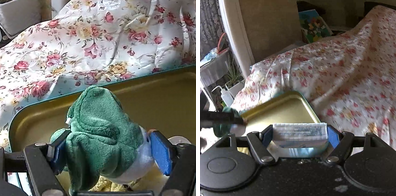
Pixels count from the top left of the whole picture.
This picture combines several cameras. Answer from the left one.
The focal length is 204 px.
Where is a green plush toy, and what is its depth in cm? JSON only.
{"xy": [101, 128], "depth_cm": 13.0}
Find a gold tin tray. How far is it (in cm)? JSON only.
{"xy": [180, 95], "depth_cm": 30.0}
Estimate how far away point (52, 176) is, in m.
0.071
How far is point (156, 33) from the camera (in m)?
0.288
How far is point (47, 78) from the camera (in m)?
0.274
